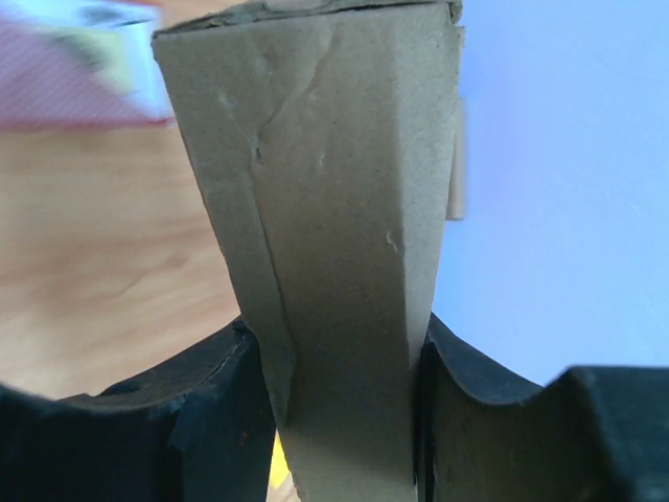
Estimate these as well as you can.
1. How far from point [577, 436] is point [206, 318]?
1) 0.144 metres 2) 0.296 metres
2
2. Using depth, how far is point [451, 266] from point [370, 88]?
1) 0.745 metres 2) 0.483 metres
2
3. How far does point [195, 200] sit from point [619, 206]?
1) 0.602 metres 2) 0.368 metres
2
